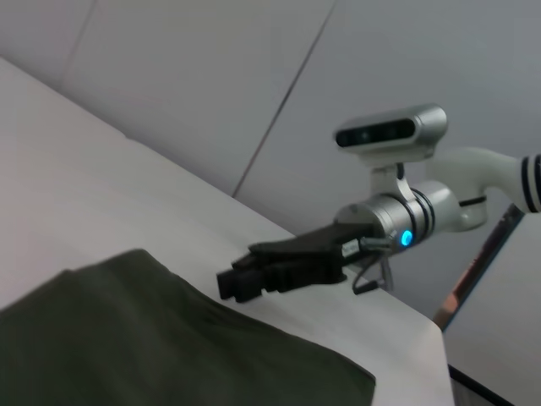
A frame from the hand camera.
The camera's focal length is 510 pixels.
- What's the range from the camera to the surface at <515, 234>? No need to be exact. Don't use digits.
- two hundred seventy centimetres
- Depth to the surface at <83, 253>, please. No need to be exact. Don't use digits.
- forty-four centimetres
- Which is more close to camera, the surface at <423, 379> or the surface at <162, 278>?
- the surface at <162, 278>
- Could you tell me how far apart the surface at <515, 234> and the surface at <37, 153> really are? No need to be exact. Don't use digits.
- two hundred sixty-three centimetres
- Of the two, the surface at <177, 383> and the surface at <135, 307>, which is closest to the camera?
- the surface at <177, 383>
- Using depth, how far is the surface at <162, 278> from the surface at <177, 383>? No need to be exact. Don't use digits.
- eleven centimetres
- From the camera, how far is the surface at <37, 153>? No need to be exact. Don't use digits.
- sixty centimetres
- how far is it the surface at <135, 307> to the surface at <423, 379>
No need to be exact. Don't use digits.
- thirty-three centimetres
